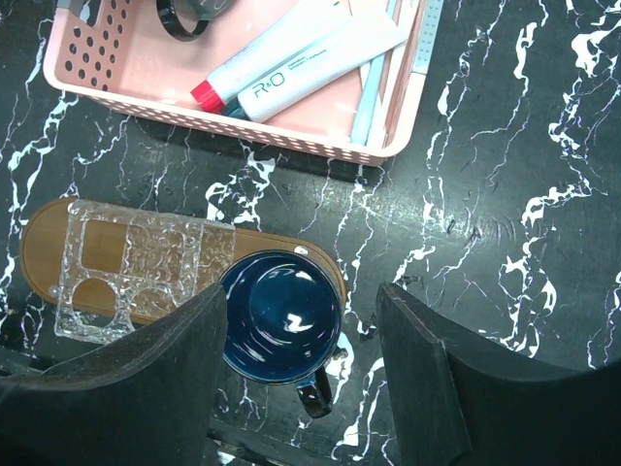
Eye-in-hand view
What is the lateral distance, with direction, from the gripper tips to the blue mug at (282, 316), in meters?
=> left 0.011 meters
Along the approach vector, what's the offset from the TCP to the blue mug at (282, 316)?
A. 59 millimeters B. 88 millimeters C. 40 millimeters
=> B
